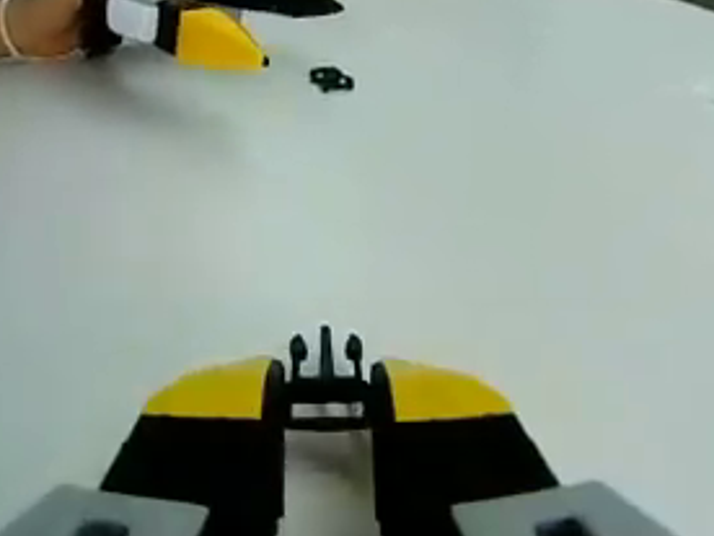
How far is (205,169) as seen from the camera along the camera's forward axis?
241 mm

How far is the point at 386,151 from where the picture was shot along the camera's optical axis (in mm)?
268

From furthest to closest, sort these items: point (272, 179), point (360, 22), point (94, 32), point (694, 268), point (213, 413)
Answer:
point (360, 22) → point (94, 32) → point (272, 179) → point (694, 268) → point (213, 413)

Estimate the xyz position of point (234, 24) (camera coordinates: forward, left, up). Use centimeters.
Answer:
(25.2, 6.3, 12.2)

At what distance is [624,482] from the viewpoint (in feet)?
0.411

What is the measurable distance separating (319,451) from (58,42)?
340mm

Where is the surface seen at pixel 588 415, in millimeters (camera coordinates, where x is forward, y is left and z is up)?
(144, -66, -46)

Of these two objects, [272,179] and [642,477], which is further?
[272,179]

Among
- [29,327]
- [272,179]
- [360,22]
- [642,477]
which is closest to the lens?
[642,477]

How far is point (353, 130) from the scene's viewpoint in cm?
28.5

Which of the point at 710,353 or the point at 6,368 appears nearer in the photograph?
the point at 6,368

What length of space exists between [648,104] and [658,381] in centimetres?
28.5

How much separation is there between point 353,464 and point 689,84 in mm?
466

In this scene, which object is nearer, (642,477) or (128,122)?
(642,477)

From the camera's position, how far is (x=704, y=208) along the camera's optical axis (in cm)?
23.7

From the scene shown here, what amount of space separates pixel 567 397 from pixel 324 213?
0.120 metres

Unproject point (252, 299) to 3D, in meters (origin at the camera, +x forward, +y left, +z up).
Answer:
(0.177, 0.034, -0.011)

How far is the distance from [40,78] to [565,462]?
382 millimetres

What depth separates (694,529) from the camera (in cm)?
11.0

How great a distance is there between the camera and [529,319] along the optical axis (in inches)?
6.93

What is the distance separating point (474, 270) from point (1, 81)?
1.123 feet

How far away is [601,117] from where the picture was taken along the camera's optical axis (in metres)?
0.326

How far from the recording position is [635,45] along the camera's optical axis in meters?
0.518
